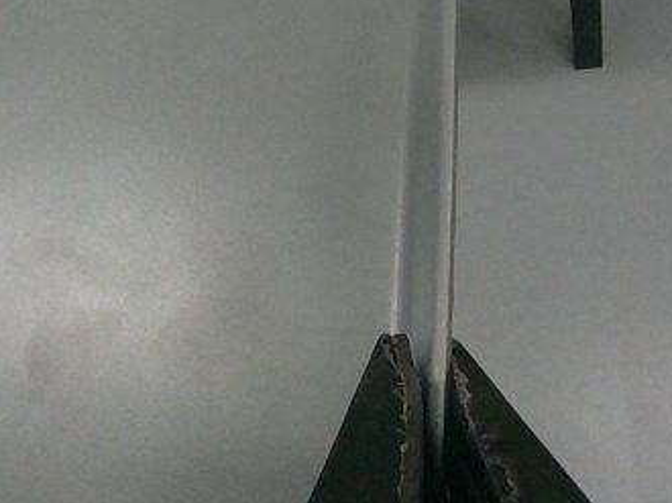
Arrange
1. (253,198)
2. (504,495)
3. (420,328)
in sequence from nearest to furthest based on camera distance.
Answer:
(504,495), (420,328), (253,198)

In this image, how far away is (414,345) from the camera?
0.09m

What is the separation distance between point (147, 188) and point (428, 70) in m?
0.05

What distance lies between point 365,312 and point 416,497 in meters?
0.04

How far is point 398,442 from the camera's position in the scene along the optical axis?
79mm

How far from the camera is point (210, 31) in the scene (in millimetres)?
133

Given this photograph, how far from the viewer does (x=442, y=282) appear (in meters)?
0.10

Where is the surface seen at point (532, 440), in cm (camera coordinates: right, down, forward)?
(1.9, 1.8, 8.0)

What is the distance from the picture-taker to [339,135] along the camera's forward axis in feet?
0.39

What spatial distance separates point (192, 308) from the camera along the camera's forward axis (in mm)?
118

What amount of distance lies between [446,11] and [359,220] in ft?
0.11

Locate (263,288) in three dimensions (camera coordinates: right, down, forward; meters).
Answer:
(-0.010, 0.005, 0.116)

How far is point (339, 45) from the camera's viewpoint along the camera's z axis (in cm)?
12.5

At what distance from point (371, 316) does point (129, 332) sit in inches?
1.41

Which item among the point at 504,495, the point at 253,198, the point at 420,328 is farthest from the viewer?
the point at 253,198

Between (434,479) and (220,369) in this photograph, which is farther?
(220,369)

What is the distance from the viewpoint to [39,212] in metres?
0.13

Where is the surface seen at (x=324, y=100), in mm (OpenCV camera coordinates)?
(-2, -23, 123)

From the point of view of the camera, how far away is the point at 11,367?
12.3 centimetres

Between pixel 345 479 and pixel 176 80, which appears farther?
pixel 176 80

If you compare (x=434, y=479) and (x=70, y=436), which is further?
(x=70, y=436)

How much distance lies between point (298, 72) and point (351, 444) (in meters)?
0.07

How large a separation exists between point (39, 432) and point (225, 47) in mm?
65
